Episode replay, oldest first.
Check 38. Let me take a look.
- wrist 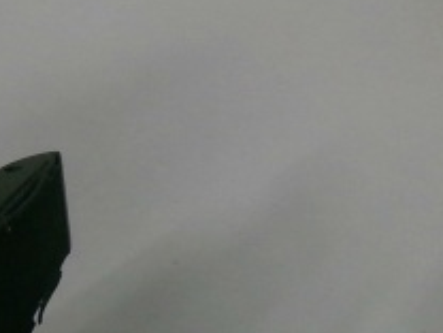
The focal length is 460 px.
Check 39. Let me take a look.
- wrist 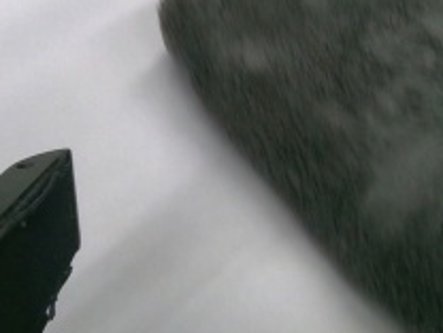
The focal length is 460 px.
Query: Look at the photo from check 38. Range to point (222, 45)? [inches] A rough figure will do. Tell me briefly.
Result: Looks like 7 in.
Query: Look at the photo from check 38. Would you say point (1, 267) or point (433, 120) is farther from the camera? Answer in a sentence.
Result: Point (433, 120) is the more distant one.
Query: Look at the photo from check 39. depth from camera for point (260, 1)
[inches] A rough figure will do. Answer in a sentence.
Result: It's roughly 7 in from the lens.
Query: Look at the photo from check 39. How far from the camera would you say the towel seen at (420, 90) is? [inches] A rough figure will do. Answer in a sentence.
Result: That's 6 in.
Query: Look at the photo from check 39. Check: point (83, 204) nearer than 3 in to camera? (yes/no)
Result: No.
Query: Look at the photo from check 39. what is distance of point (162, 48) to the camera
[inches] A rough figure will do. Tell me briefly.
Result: 7 in or so.
